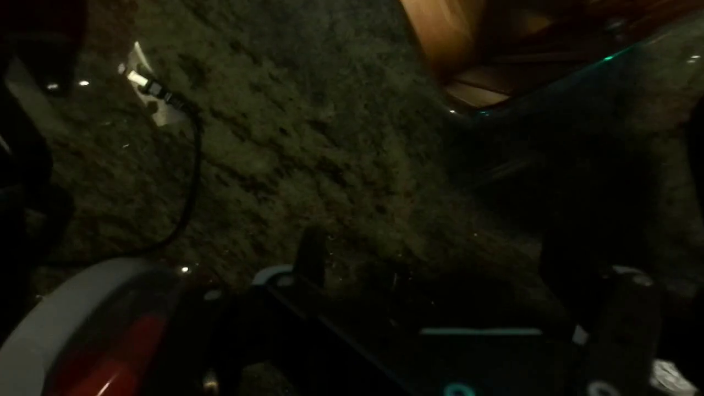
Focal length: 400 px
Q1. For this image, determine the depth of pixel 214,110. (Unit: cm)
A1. 41.5

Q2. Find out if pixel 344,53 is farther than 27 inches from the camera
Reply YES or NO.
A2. NO.

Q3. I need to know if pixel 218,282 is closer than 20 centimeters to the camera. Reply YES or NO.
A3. NO.

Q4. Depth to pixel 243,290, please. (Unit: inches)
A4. 18.8

